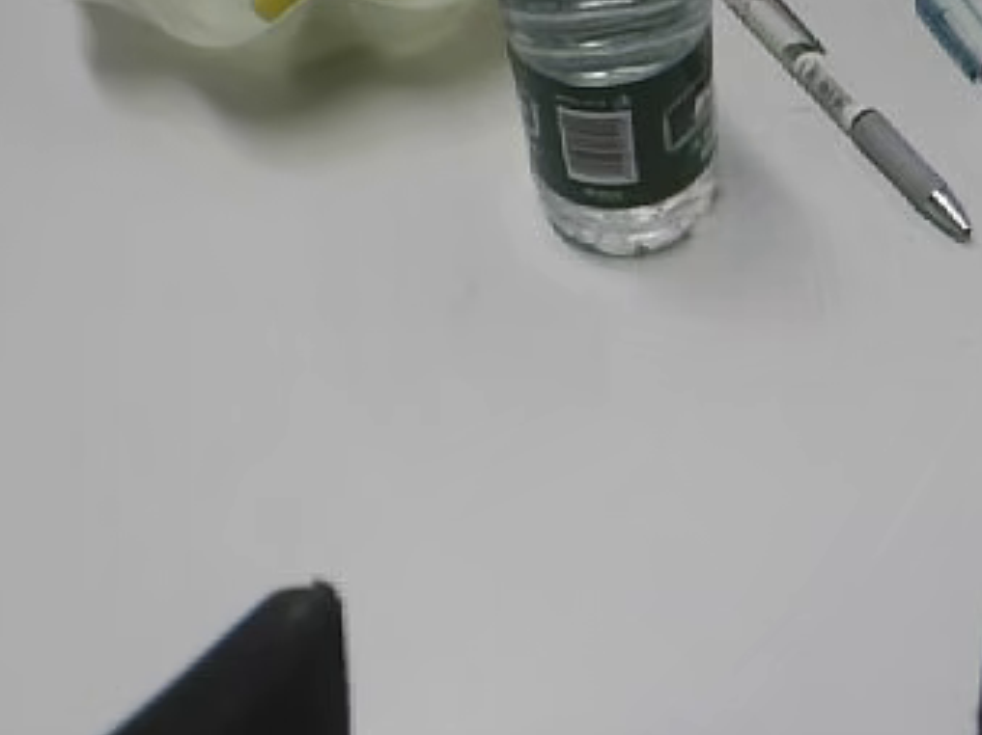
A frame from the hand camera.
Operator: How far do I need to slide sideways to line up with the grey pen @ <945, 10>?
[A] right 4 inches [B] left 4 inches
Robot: [A]
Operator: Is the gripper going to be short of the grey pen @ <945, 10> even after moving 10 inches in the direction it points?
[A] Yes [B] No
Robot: [A]
